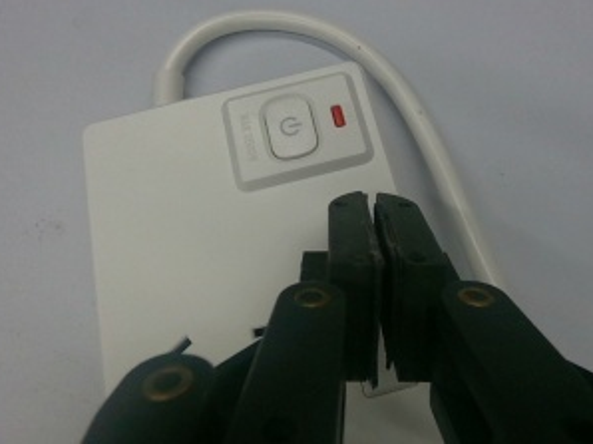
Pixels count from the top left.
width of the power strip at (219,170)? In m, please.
A gripper closing on the power strip at (219,170) needs an opening of about 0.083 m.

